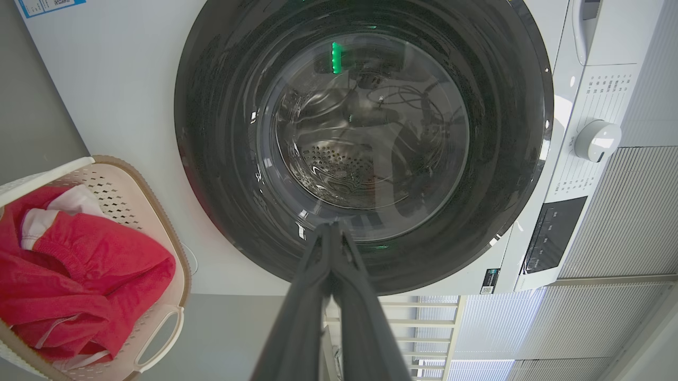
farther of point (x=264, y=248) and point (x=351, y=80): point (x=264, y=248)
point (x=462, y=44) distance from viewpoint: 27.3 centimeters
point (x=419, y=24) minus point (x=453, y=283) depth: -16.9 centimeters
